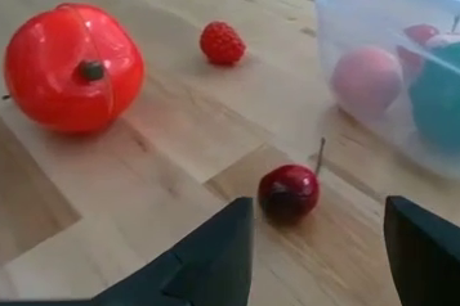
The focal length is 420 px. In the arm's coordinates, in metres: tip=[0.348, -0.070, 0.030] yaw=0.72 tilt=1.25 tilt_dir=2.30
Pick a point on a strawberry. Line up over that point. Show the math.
Strawberry: pixel (220, 43)
Going straight down, the gripper lands at: (322, 303)
Gap right in the image ≈ -0.050 m
Gap up in the image ≈ 0.151 m
Image right, in the arm's axes = (cos(yaw), sin(yaw)) = (cos(0.72), sin(0.72)) = (0.752, 0.659)
Image up, in the arm's axes = (-sin(yaw), cos(yaw)) = (-0.659, 0.752)
Move = gap right * image right + gap up * image up = -0.050 * (0.752, 0.659) + 0.151 * (-0.659, 0.752) = (-0.137, 0.081) m
Target = tip + move = (0.348, -0.070) + (-0.137, 0.081) = (0.211, 0.011) m
Distance to move = sqrt((-0.137)^2 + 0.081^2) = 0.159 m
Already lined up (within 0.02 m)? 0.159 >= 0.02, so no
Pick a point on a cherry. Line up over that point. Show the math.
Cherry: pixel (290, 184)
Going straight down, the gripper lands at: (322, 303)
Gap right in the image ≈ -0.010 m
Gap up in the image ≈ 0.035 m
Image right, in the arm's axes = (cos(yaw), sin(yaw)) = (cos(0.72), sin(0.72)) = (0.752, 0.659)
Image up, in the arm's axes = (-sin(yaw), cos(yaw)) = (-0.659, 0.752)
Move = gap right * image right + gap up * image up = -0.010 * (0.752, 0.659) + 0.035 * (-0.659, 0.752) = (-0.031, 0.020) m
Target = tip + move = (0.348, -0.070) + (-0.031, 0.020) = (0.317, -0.050) m
Distance to move = sqrt((-0.031)^2 + 0.020^2) = 0.037 m
Already lined up (within 0.02 m)? 0.037 >= 0.02, so no
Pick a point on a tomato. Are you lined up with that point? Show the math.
Tomato: pixel (75, 66)
Going straight down, the gripper lands at: (322, 303)
Gap right in the image ≈ -0.100 m
Gap up in the image ≈ 0.083 m
Image right, in the arm's axes = (cos(yaw), sin(yaw)) = (cos(0.72), sin(0.72)) = (0.752, 0.659)
Image up, in the arm's axes = (-sin(yaw), cos(yaw)) = (-0.659, 0.752)
Move = gap right * image right + gap up * image up = -0.100 * (0.752, 0.659) + 0.083 * (-0.659, 0.752) = (-0.130, -0.003) m
Target = tip + move = (0.348, -0.070) + (-0.130, -0.003) = (0.218, -0.073) m
Distance to move = sqrt((-0.130)^2 + (-0.003)^2) = 0.130 m
Lined up (within 0.02 m)? 0.130 >= 0.02, so no
